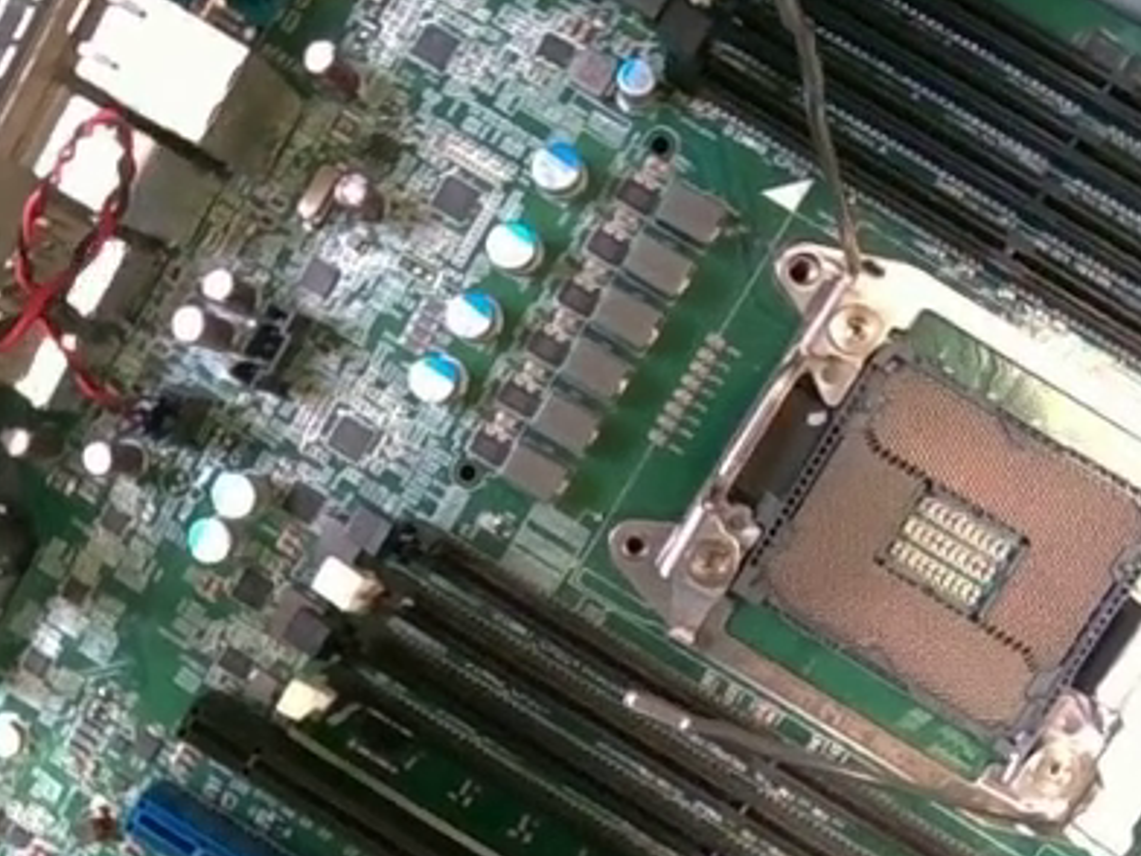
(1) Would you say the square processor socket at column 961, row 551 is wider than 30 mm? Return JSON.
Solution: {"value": true}
